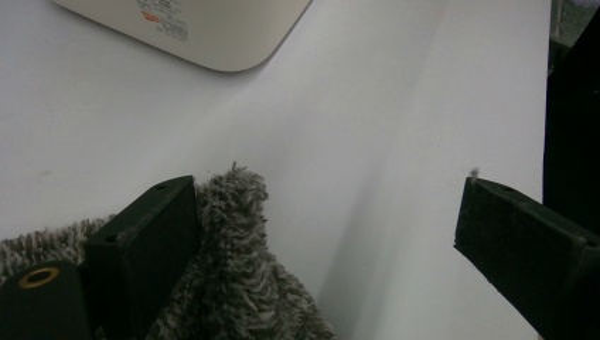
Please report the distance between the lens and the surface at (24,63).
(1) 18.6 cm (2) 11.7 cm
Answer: (1) 18.6 cm
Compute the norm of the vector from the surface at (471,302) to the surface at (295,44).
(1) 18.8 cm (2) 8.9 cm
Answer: (1) 18.8 cm
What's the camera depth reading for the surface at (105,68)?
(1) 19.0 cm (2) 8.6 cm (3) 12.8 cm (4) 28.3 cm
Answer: (1) 19.0 cm
